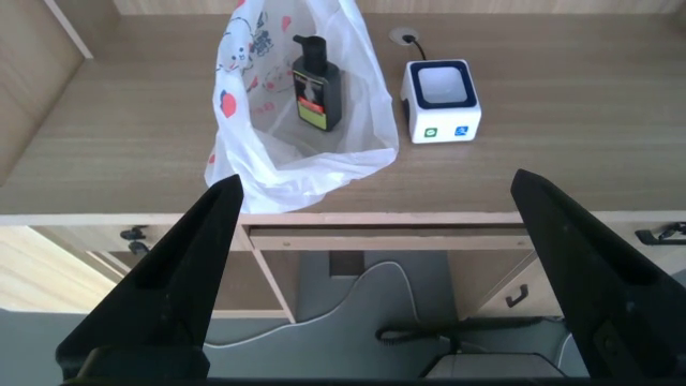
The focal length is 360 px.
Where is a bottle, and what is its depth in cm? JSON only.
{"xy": [315, 73], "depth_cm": 47.0}
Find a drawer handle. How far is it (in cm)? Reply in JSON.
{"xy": [512, 301], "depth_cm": 81.5}
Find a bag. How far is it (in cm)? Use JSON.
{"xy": [317, 157], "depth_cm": 40.6}
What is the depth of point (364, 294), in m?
1.14
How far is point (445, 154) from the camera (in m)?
0.53
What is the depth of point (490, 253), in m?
0.86
